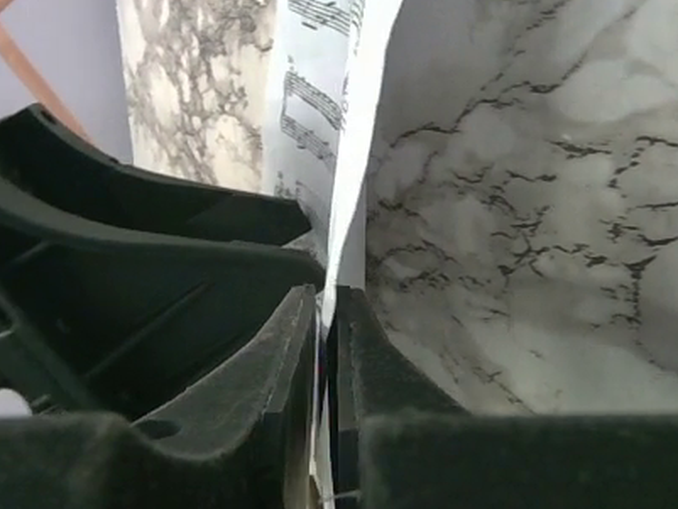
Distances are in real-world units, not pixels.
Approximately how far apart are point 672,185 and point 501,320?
6.5 centimetres

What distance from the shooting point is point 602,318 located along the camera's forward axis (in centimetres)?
14.0

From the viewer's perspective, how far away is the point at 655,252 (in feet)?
0.410

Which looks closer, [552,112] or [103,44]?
[552,112]

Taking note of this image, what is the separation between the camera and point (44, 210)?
192 mm

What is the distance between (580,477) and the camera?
0.104ft

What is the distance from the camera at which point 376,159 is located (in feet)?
0.726

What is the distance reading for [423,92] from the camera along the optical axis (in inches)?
7.43

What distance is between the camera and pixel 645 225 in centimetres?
12.6

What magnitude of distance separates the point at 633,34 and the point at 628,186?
0.029m

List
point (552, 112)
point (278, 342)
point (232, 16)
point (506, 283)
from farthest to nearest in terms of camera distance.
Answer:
point (232, 16)
point (506, 283)
point (552, 112)
point (278, 342)

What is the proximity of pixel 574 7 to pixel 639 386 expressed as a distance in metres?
0.079

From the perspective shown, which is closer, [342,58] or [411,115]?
[411,115]

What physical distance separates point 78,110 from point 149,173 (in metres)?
0.534

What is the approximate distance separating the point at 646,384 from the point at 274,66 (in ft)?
0.698

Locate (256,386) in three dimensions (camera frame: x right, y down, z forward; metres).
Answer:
(-0.011, 0.018, 0.092)

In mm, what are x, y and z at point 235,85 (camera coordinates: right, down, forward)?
(-55, -90, 351)

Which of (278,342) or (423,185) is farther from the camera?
(423,185)

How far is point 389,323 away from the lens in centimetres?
23.1

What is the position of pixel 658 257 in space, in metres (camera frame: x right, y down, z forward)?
(0.061, 0.001, 0.125)

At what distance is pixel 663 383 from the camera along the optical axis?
12.8 centimetres

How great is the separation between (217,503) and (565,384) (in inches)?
4.43

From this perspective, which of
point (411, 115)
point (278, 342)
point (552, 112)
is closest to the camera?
point (278, 342)
